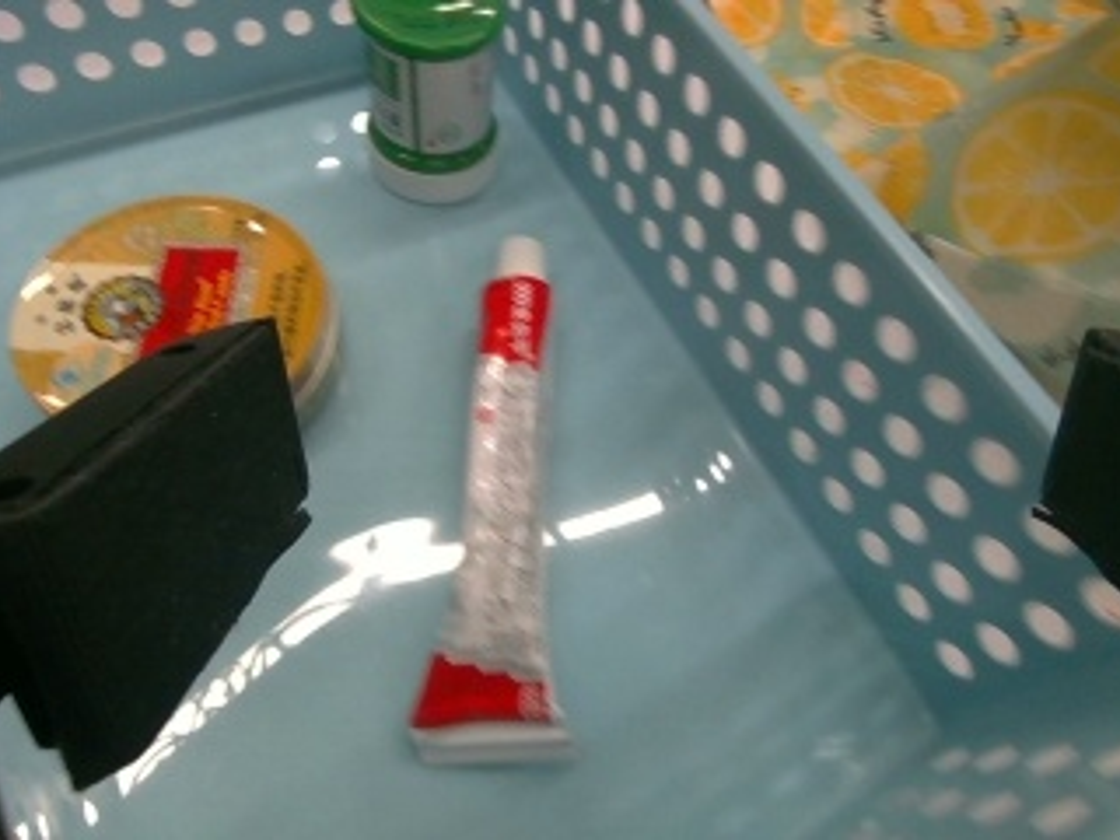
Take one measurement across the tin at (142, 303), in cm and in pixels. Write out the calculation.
Real span ~ 7.0 cm
Edges: (14, 305), (329, 301)
Span in the image = sqrt((329 - 14)**2 + (305 - 301)**2) = 315 px
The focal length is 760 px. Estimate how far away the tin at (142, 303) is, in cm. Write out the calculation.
Distance from the camera = focal length * real span / span in the image = 760 * 7.0 / 315 = 16.9 cm
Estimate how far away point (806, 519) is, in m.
0.20
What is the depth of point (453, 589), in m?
0.17
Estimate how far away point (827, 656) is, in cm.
18.7
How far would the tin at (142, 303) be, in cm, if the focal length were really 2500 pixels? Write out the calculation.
Distance from the camera = focal length * real span / span in the image = 2500 * 7.0 / 315 = 55.6 cm
